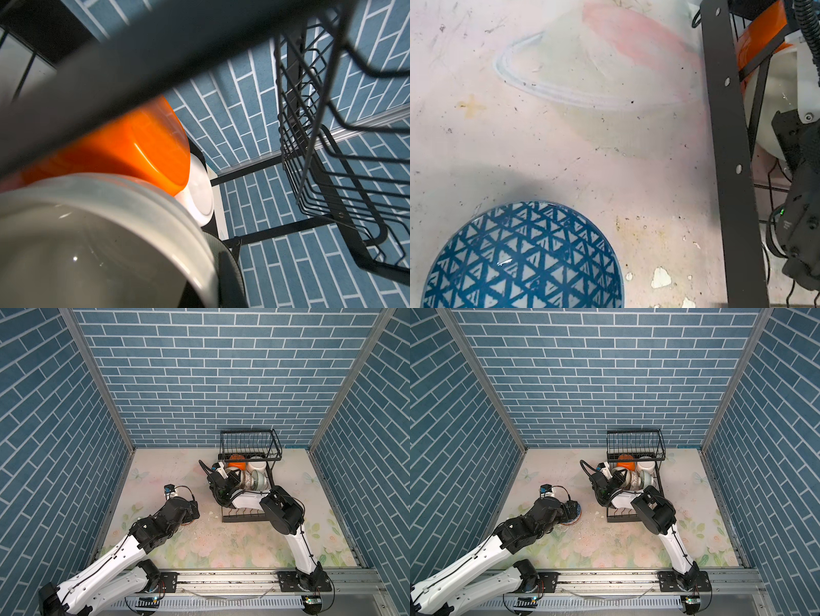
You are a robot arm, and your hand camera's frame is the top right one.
Quick one: depth of the blue-and-white bowl at 523,305?
23.3 centimetres.

Say which is nearer to the lens: the spot at pixel 728,39 or the white chips at 660,279.
The white chips at 660,279.

Need to know if the spot at pixel 645,13 is further from the camera than the spot at pixel 437,183.
Yes.

What's the distance to the spot at pixel 460,196 from the camera position?
27.3 centimetres.

Please report the distance between the lens and the spot at pixel 507,301.
23.1 centimetres.

